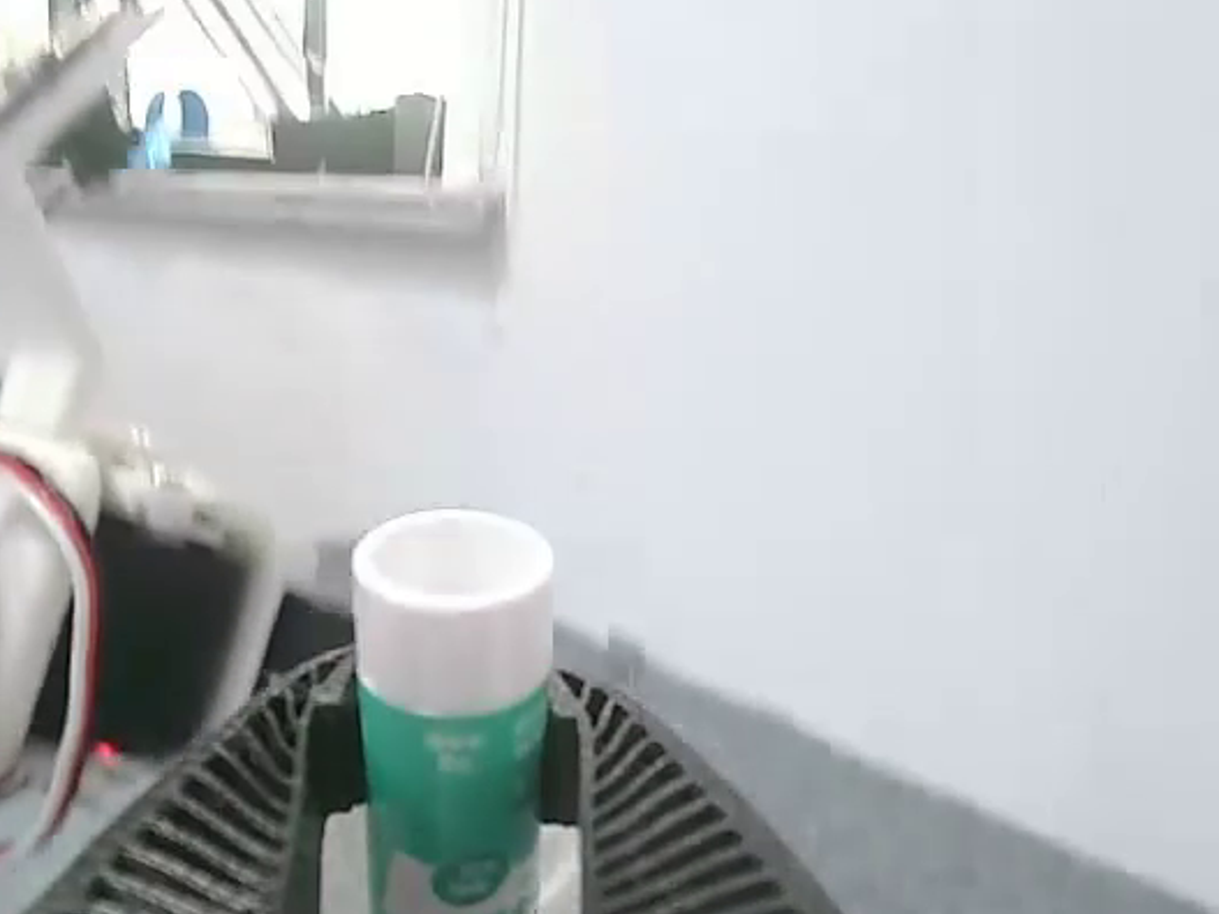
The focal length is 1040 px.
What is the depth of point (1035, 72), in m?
0.463
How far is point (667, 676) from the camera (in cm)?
53.9
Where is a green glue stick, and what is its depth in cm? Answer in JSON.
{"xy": [449, 718], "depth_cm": 10.8}
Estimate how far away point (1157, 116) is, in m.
0.429
